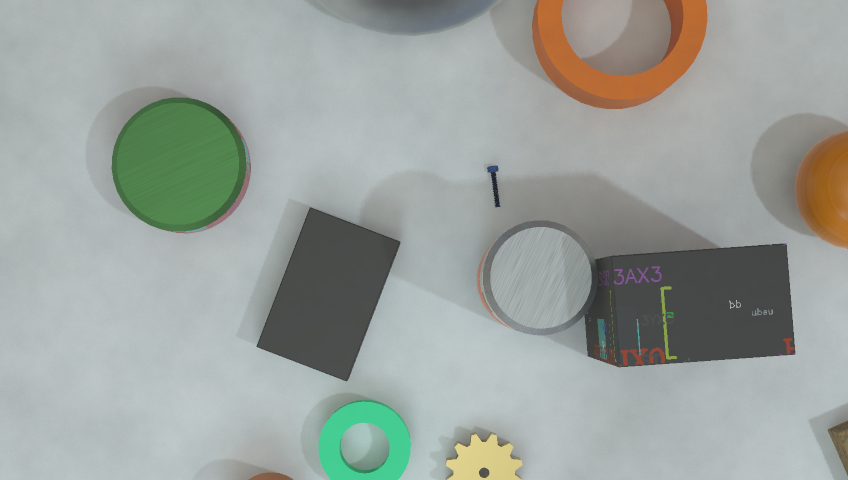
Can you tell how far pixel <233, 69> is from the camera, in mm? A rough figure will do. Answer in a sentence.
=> The depth is 1009 millimeters.
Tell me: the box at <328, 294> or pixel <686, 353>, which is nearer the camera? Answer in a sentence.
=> Pixel <686, 353> is nearer.
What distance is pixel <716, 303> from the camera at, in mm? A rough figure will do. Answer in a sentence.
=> I'd say 843 millimeters.
